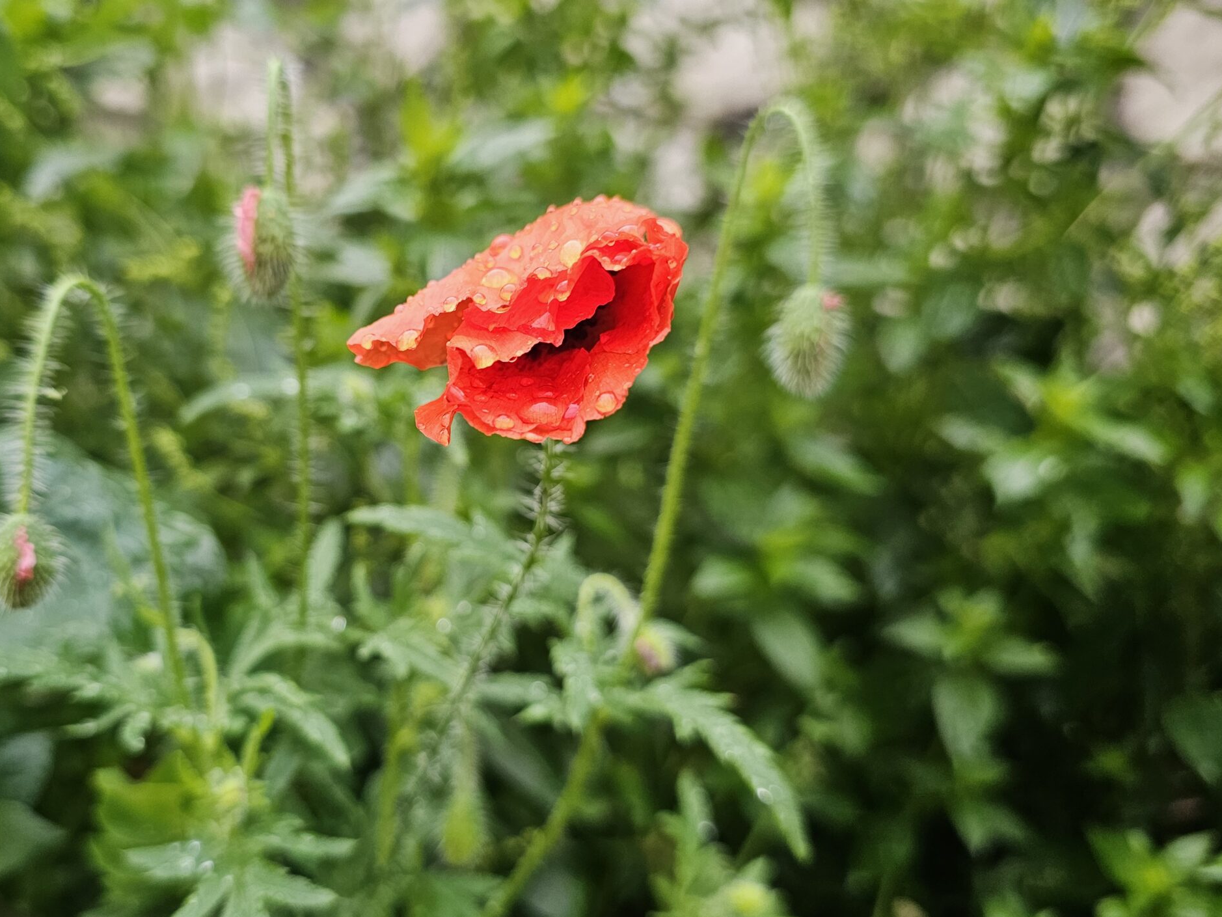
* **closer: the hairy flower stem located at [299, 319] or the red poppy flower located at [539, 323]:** red poppy flower
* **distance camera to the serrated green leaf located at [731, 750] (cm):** 21
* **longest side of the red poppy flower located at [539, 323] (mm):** 52
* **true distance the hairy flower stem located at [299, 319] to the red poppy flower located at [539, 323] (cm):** 6
